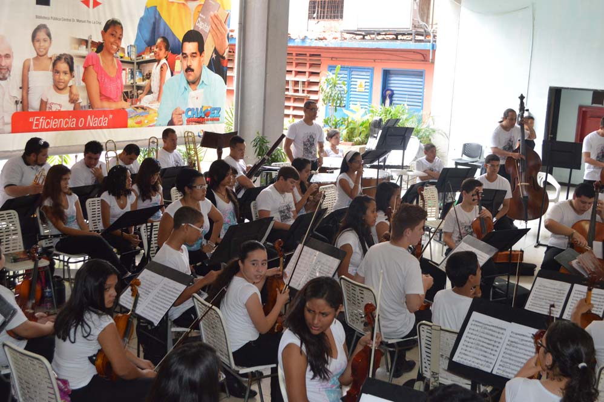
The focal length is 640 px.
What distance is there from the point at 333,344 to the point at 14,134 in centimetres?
598

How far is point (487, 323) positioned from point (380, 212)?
8.66 feet

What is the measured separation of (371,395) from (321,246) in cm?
206

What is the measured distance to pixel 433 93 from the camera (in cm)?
1454

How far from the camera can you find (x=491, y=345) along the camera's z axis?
10.2 feet

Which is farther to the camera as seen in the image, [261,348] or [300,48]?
[300,48]

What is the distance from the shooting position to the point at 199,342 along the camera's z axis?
98.3 inches

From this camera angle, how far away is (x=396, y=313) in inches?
172

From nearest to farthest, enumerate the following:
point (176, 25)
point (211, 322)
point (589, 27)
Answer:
point (211, 322), point (176, 25), point (589, 27)

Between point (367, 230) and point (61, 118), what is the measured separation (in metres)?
5.06

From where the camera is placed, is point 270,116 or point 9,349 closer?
point 9,349

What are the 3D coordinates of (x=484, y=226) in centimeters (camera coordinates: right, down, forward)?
(174, 24, 611)

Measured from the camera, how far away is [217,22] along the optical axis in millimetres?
10844

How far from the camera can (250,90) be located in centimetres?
1099

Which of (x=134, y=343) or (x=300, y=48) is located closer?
(x=134, y=343)

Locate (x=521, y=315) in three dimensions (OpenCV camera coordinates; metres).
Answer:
(1.07, 0.56, 3.11)

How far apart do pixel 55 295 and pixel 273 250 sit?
2.03 metres

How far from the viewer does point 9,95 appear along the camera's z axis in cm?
757

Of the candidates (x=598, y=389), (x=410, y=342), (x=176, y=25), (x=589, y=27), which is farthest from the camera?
(x=589, y=27)

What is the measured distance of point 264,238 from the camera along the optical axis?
5.03 m

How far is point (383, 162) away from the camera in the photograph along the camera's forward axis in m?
10.8

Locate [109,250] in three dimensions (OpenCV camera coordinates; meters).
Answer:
(-1.73, 0.45, 5.74)

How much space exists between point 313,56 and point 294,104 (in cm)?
155
